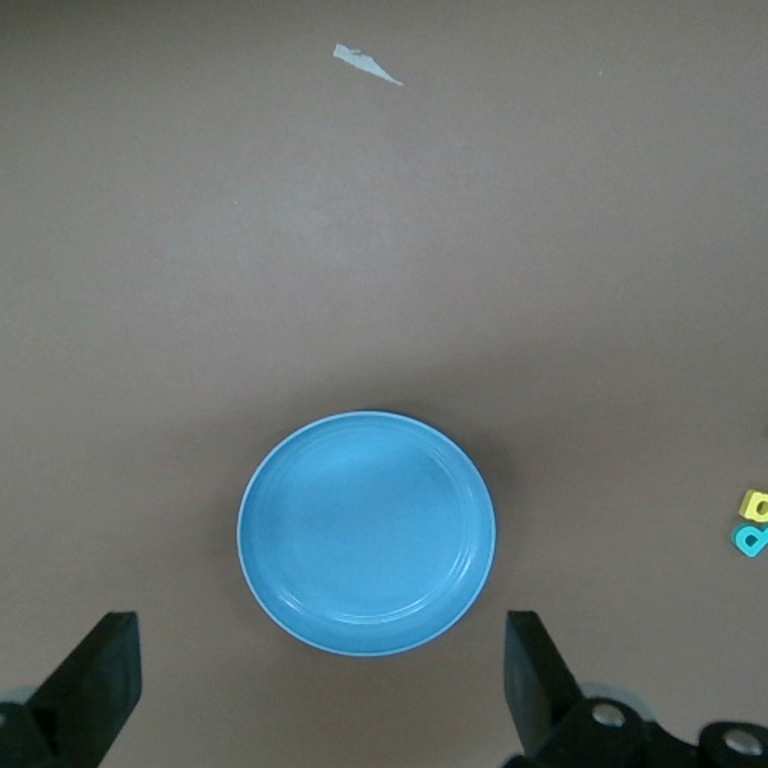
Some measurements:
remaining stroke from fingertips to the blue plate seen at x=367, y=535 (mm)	323
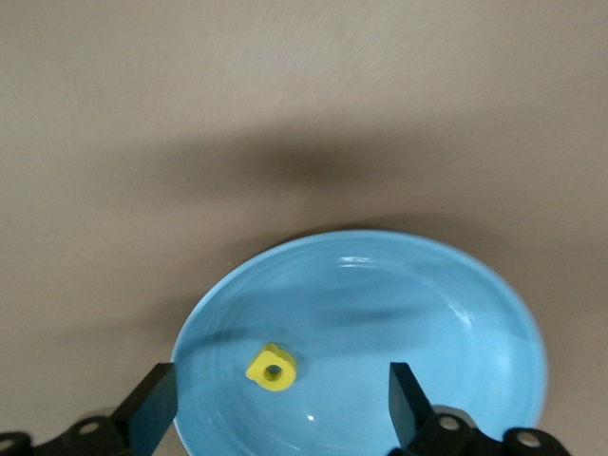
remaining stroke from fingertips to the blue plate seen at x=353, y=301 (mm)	37
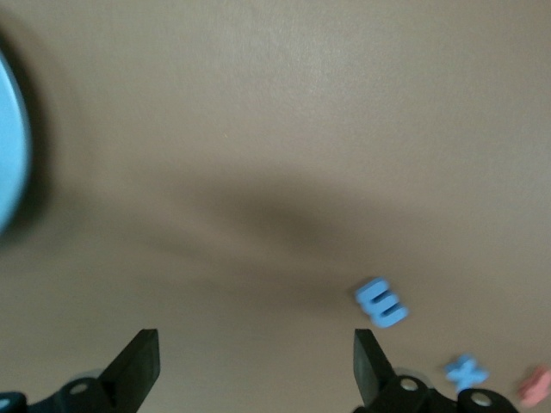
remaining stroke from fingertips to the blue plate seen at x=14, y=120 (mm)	59
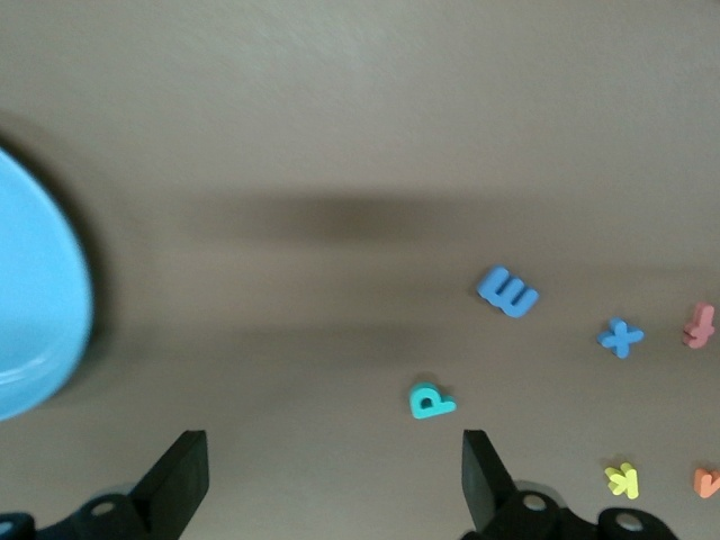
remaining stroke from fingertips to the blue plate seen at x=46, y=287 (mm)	107
